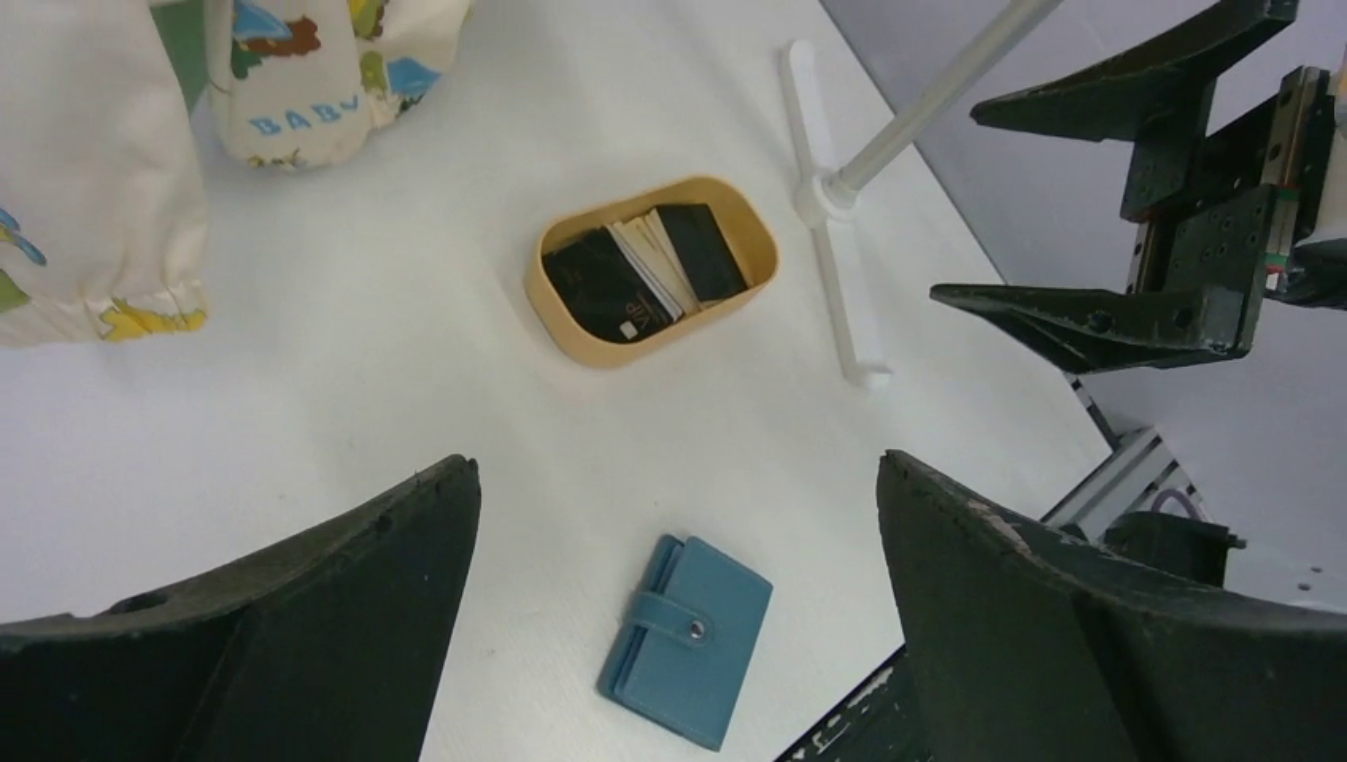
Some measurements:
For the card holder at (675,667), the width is 3in.
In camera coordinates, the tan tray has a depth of 17in.
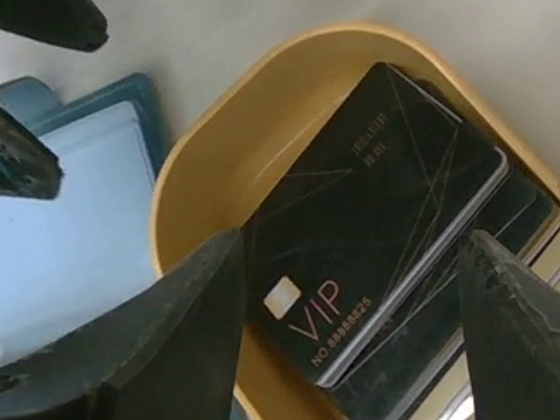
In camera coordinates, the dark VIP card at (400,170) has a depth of 9in.
